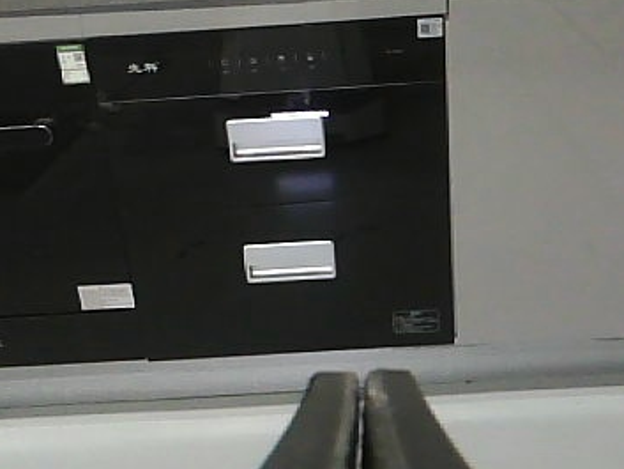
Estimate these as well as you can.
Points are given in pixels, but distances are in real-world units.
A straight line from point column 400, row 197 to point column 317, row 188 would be 0.15 m long.
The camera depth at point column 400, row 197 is 1.52 m.
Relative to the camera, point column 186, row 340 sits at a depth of 1.68 m.
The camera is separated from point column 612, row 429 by 1.54 m.
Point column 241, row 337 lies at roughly 1.67 m from the camera.
